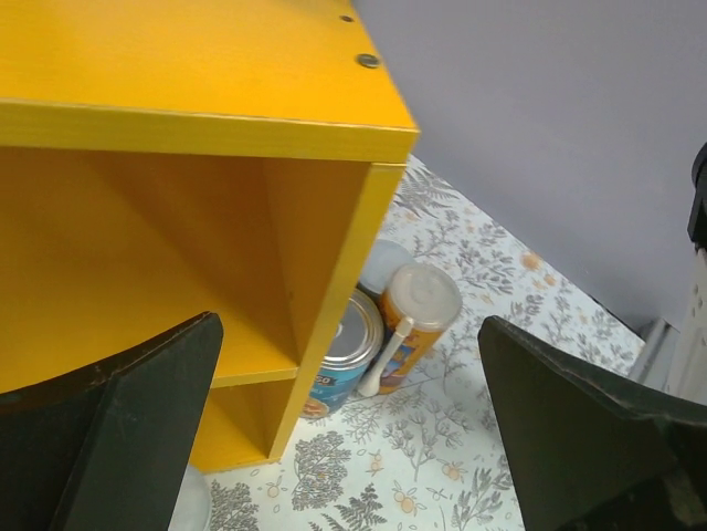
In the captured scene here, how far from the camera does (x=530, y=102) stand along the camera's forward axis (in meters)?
0.624

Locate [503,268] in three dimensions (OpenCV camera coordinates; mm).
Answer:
(213, -5, 619)

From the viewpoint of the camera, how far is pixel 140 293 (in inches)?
9.42

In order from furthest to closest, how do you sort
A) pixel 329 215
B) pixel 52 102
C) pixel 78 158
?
pixel 78 158 → pixel 329 215 → pixel 52 102

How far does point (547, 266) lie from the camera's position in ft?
2.123

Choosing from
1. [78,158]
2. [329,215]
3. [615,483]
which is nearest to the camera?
[615,483]

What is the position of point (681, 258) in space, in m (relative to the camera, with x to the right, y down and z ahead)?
(0.445, -0.018, 0.581)

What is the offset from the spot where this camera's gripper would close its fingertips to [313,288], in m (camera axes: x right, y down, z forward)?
(-0.016, -0.011, 0.052)

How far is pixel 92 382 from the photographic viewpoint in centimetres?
8.6

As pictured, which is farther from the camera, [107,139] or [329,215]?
[329,215]

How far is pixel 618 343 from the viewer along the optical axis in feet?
1.914

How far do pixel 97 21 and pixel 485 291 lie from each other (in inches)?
20.99

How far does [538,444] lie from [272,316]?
0.176 meters

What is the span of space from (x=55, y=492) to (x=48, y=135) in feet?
0.255

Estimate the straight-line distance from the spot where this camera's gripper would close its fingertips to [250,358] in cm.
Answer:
10.2

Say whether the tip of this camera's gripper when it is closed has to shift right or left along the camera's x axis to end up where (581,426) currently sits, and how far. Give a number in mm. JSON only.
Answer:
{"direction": "right", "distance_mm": 48}

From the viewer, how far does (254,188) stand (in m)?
0.314

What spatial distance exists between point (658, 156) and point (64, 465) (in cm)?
67.1

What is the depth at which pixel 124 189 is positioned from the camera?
0.282 meters

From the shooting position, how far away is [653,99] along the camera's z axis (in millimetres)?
524

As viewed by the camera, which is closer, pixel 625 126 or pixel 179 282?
pixel 179 282

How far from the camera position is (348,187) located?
15.0cm

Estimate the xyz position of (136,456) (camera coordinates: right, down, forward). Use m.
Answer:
(-0.049, 0.041, 0.094)

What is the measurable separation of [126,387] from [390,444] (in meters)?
0.369

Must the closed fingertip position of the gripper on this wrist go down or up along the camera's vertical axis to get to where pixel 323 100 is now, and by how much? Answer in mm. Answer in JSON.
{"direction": "up", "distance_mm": 67}

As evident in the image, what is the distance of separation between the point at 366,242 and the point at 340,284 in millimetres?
27

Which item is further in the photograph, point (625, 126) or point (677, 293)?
point (677, 293)
